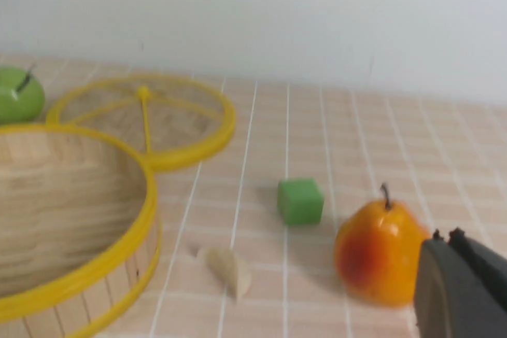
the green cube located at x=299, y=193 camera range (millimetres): 428
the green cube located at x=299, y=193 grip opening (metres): 0.045
